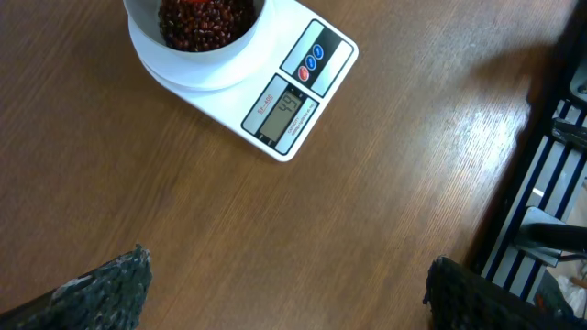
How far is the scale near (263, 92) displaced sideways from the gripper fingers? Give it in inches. left: 1.2in
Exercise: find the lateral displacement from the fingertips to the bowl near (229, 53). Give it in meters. left: 0.057m
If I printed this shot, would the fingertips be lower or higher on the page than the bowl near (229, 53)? lower
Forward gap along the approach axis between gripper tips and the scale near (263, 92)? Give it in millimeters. 236mm
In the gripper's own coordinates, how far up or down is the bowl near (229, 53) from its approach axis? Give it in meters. up: 0.045m
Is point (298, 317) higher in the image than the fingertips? no
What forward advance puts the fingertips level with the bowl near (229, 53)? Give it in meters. 0.209m
